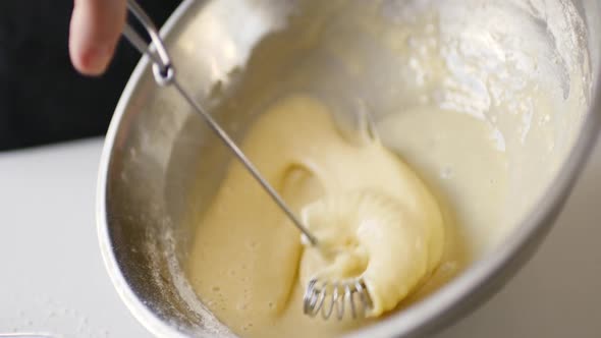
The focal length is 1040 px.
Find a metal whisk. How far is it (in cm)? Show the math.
Pixel: (336, 297)
Edge pixels: (303, 298), (369, 296)
Size in pixels = √((369 - 303)² + (298 - 296)²) = 66 px
True size ≈ 4.3 cm
Depth = focal length × true size / size in pixels = 1040 × 4.3 / 66 = 67.8 cm
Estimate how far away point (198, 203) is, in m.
0.761
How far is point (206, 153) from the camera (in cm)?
77.8
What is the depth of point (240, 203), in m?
0.763
